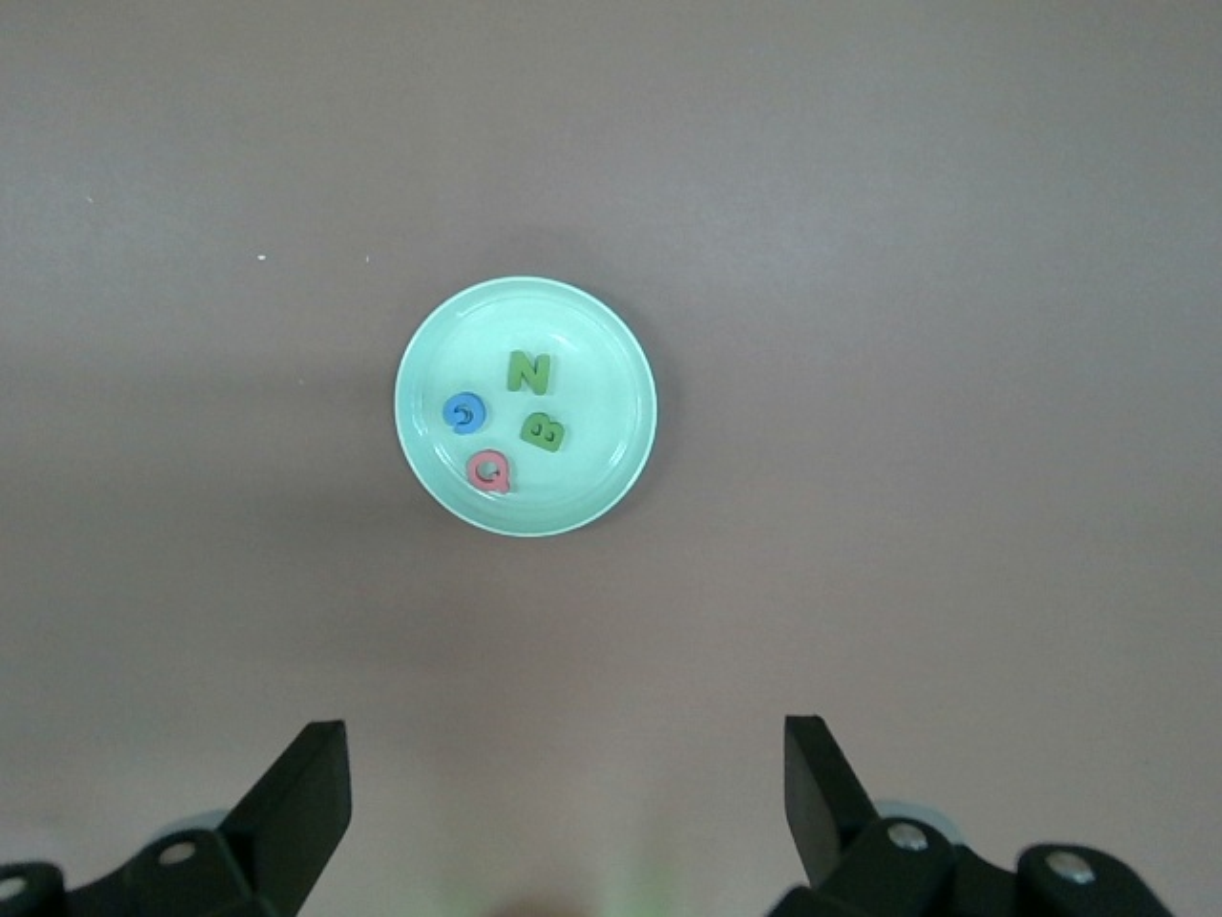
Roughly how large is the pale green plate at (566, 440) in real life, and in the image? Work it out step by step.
Physical size ≈ 19.8 cm
Opposite edges: (396, 406), (655, 406)
Size in the image = 655 − 396 = 259 px
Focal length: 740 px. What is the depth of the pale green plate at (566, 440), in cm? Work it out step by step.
Distance = focal length × physical size ÷ size in the image = 740 × 19.8 ÷ 259 = 56.6 cm
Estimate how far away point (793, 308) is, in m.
0.56
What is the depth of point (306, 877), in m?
0.13
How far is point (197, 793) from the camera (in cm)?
66.6
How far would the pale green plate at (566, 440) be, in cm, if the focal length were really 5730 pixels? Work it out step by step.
Distance = focal length × physical size ÷ size in the image = 5730 × 19.8 ÷ 259 = 438.0 cm
